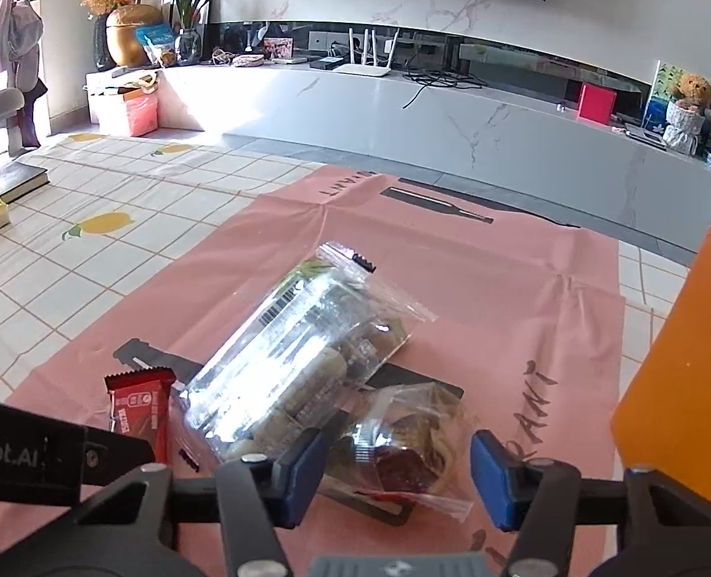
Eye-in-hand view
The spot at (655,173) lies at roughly 1.231 m from the camera.
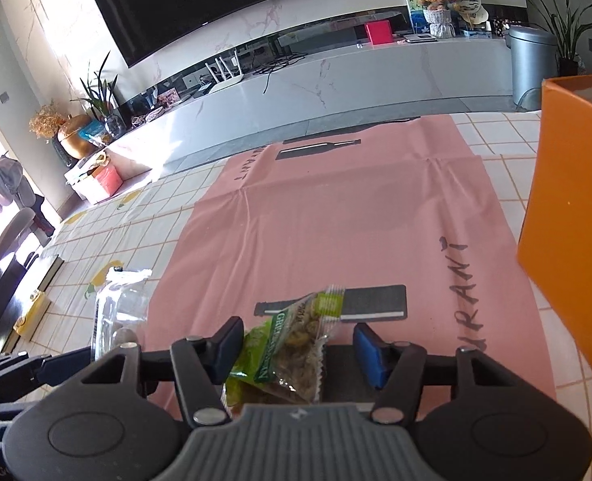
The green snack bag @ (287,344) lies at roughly 0.124 m from the camera.
